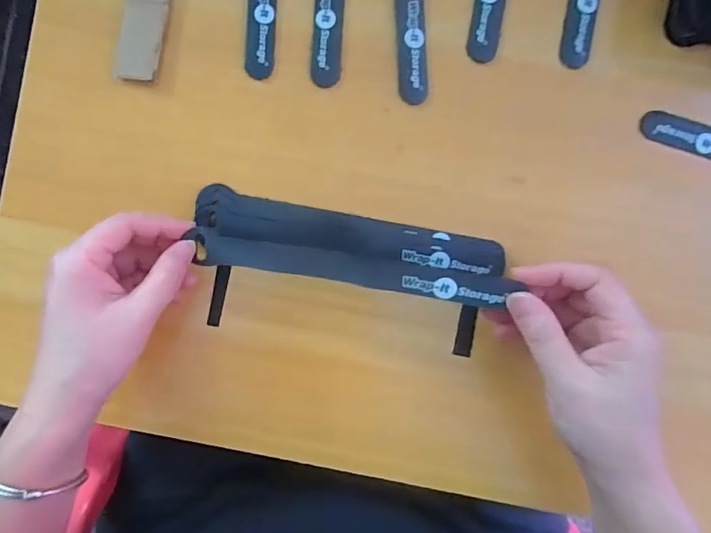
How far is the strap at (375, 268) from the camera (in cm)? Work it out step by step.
Edge pixels: (183, 235), (524, 291)
True span ≈ 20.7 cm
Apparent span = √((524 − 183)² + (291 − 235)²) = 346 px
Focal length ≈ 480 px
Depth = focal length × true span / apparent span = 480 × 20.7 / 346 = 28.7 cm
